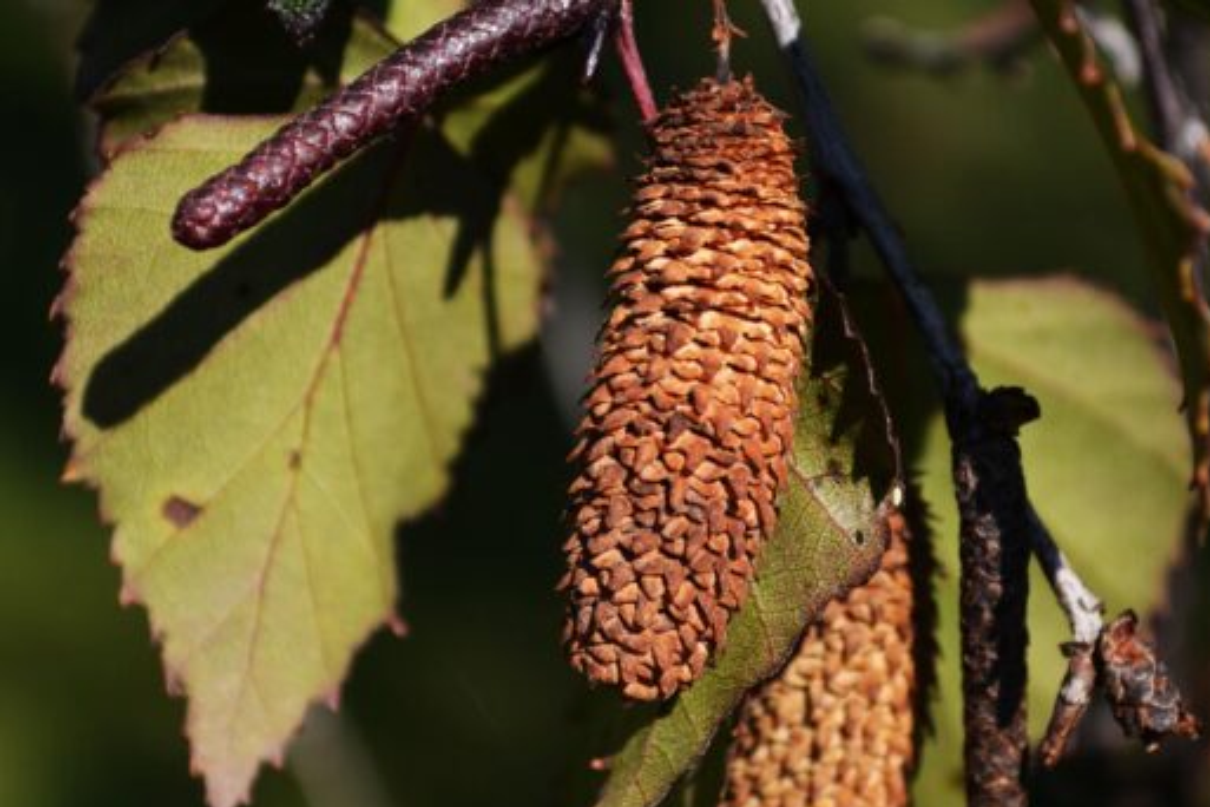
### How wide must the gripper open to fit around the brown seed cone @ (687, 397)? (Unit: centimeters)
0.9 centimeters

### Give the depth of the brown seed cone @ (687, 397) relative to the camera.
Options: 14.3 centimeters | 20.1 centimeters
14.3 centimeters

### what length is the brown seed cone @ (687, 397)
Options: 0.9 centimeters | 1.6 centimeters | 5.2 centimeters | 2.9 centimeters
2.9 centimeters

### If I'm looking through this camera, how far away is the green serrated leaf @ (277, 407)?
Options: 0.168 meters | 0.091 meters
0.168 meters

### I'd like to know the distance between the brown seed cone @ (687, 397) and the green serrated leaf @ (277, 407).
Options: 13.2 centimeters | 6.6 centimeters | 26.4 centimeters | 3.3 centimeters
3.3 centimeters

